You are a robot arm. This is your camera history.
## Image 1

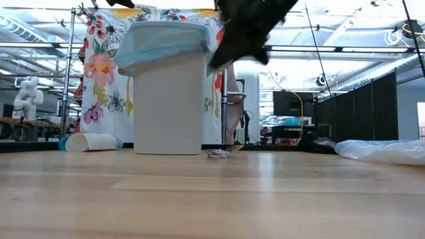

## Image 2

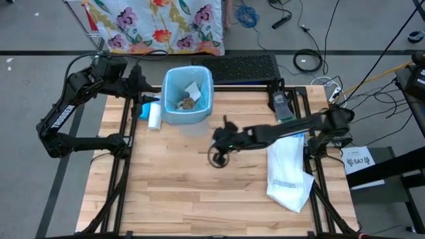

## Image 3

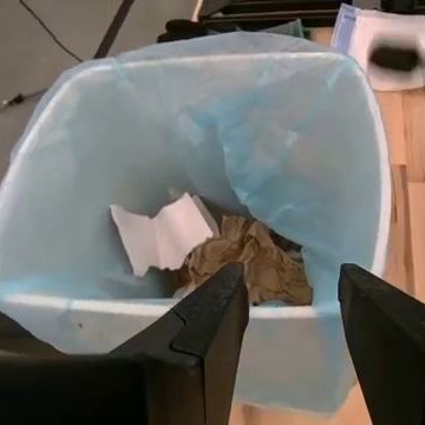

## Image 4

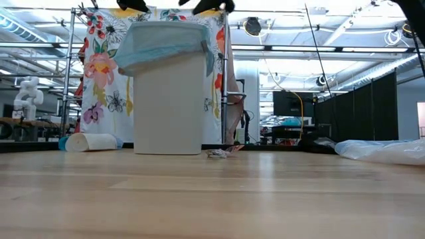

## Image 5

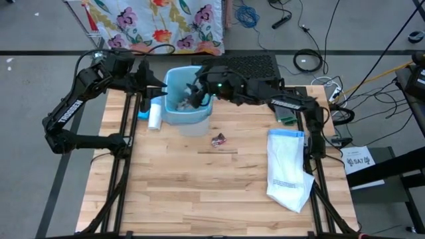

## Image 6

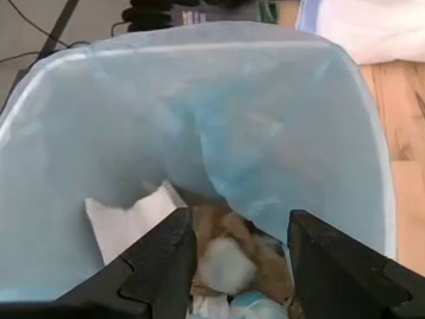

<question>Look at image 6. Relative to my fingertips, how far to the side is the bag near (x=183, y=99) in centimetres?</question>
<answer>left: 3.1</answer>
